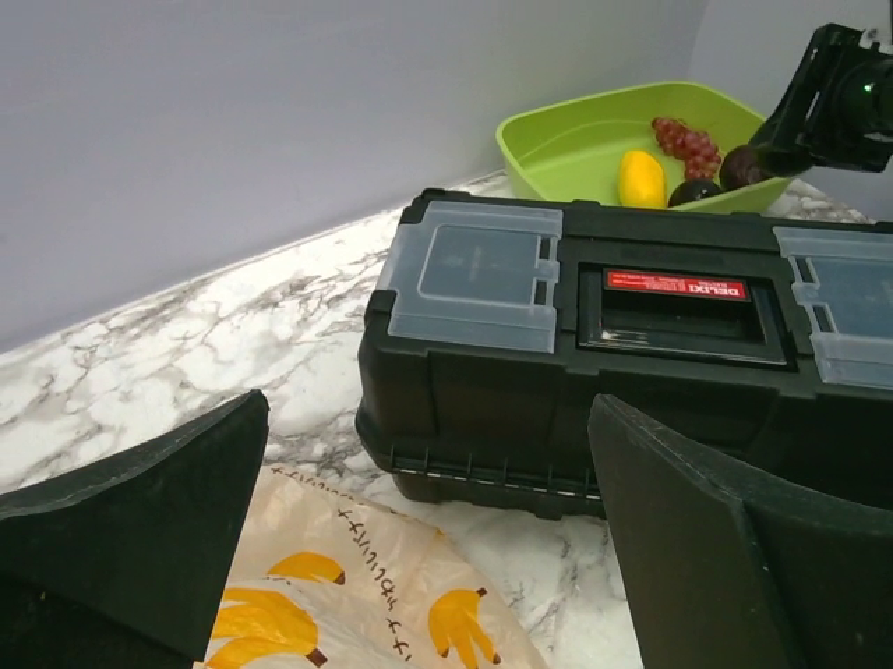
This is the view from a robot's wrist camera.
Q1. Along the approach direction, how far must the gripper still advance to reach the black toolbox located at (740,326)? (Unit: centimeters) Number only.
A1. 15

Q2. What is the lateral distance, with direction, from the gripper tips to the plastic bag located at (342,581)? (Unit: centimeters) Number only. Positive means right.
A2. -6

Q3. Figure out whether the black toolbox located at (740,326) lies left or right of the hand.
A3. right

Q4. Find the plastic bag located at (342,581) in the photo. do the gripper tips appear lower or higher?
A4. Higher.

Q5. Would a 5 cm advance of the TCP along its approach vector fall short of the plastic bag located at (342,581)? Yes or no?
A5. No.

